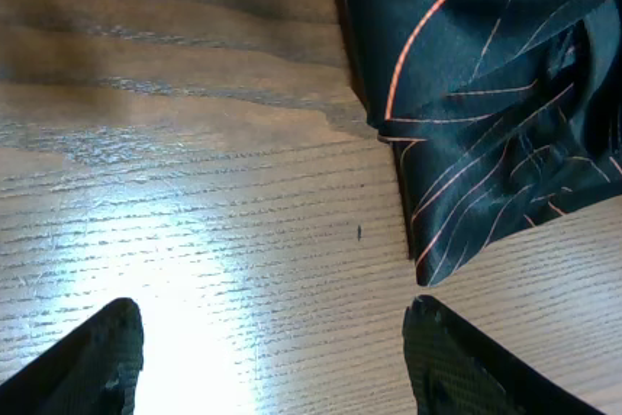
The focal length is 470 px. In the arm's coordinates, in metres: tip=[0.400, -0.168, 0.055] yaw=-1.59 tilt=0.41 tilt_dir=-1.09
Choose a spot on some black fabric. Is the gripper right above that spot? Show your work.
Black fabric: at (540, 2)
Going straight down, the gripper lands at: (203, 211)
Gap right in the image ≈ 0.103 m
Gap up in the image ≈ 0.066 m
Image right, in the arm's axes = (cos(yaw), sin(yaw)) = (cos(-1.59), sin(-1.59)) = (-0.019, -1.000)
Image up, in the arm's axes = (-sin(yaw), cos(yaw)) = (1.000, -0.019)
Move = gap right * image right + gap up * image up = 0.103 * (-0.019, -1.000) + 0.066 * (1.000, -0.019) = (0.064, -0.104) m
Target = tip + move = (0.400, -0.168) + (0.064, -0.104) = (0.464, -0.272) m
Length of the move = sqrt(0.064^2 + (-0.104)^2) = 0.122 m
Lined up (within 0.02 m)? 0.122 >= 0.02, so no
